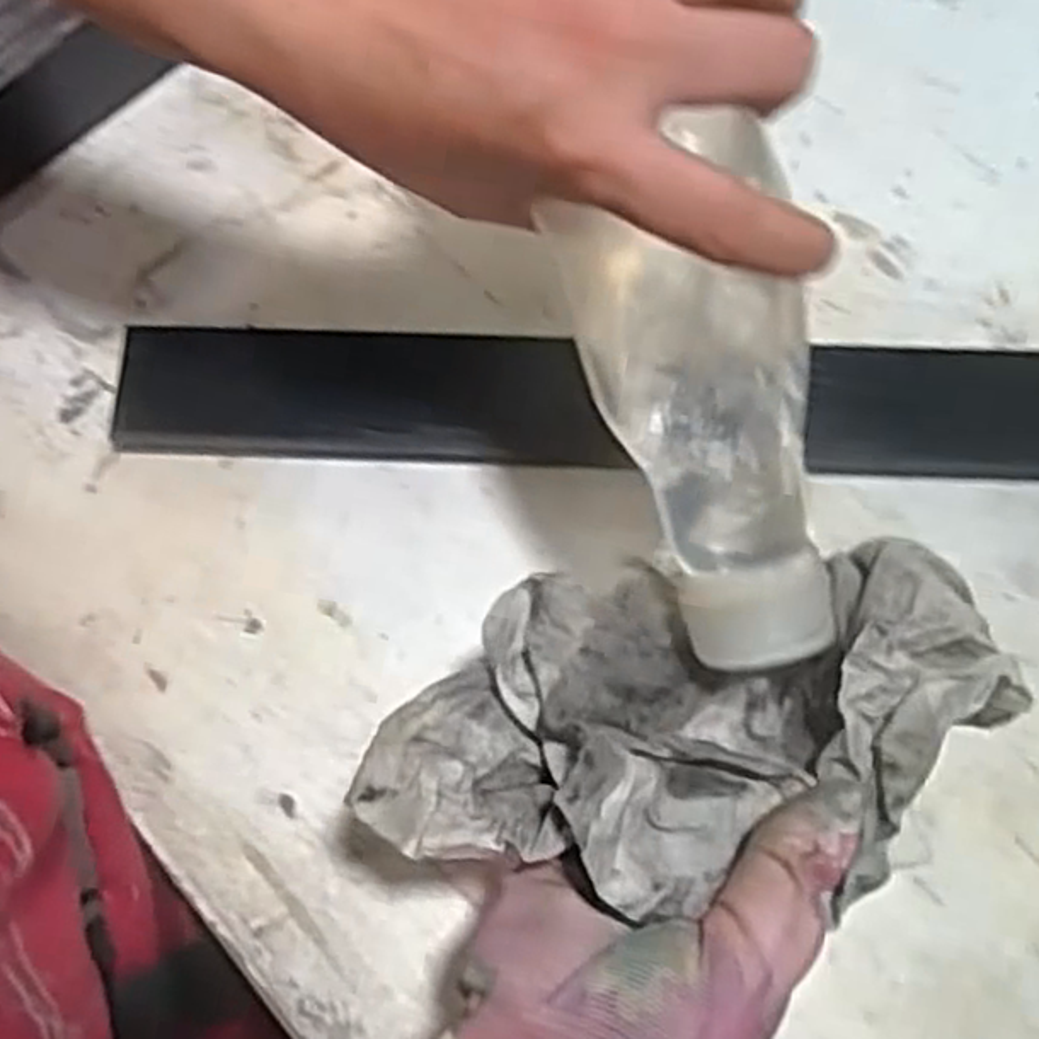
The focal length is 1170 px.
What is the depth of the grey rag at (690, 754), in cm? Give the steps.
Edge pixels: (353, 776), (1031, 707)
True size ~ 18.7 cm
Size in pixels = sqrt((1031 - 353)**2 + (776 - 707)**2) = 682 px
Distance from the camera = focal length * true size / size in pixels = 1170 * 18.7 / 682 = 32.1 cm
